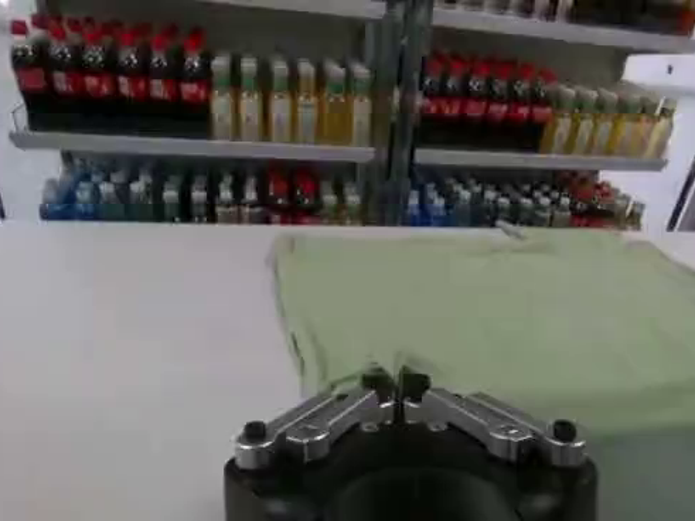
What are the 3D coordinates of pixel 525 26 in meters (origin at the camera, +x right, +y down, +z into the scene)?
(0.480, -0.629, 1.236)

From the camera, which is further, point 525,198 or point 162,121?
point 525,198

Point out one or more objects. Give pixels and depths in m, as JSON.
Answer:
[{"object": "cloth", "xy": [535, 319], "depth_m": 0.457}]

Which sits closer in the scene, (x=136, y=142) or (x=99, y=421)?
(x=99, y=421)

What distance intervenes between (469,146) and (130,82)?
0.90 meters

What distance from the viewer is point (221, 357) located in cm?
37.3

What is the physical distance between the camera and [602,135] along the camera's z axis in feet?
4.60

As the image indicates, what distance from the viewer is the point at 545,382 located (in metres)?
0.36

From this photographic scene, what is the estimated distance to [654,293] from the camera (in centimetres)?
52.5

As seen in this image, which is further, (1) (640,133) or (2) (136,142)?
(1) (640,133)

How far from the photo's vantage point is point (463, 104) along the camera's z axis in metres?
1.30

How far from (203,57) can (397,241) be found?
885 millimetres

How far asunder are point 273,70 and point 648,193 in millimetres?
2031

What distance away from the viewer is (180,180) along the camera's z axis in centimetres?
137.4

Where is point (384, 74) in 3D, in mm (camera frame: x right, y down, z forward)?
(97, -482, 1212)

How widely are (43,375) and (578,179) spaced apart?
1.67m

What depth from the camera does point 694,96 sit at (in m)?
2.09

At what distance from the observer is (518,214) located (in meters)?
1.46
